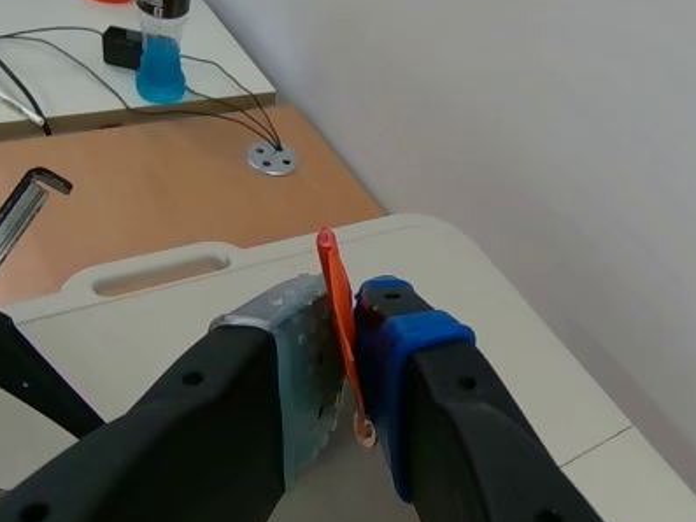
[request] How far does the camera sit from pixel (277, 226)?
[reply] ~89.6 centimetres.
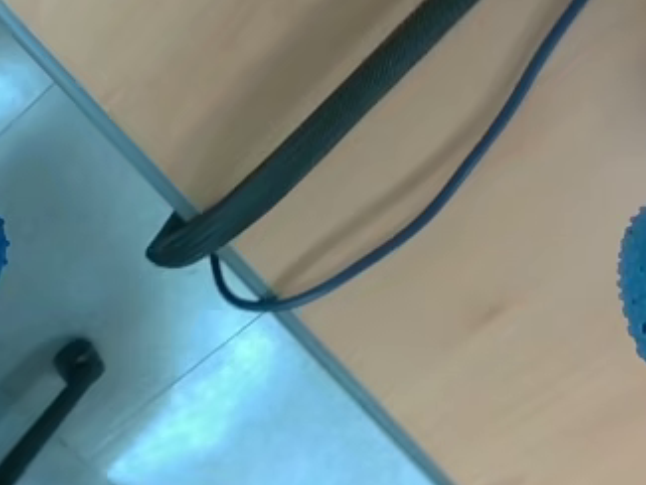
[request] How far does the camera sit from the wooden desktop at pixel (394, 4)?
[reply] ~31.2 centimetres.
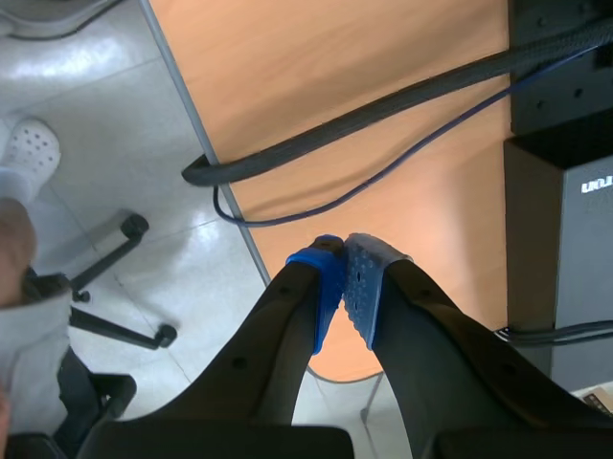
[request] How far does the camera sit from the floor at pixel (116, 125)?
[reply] ~95.0 centimetres.
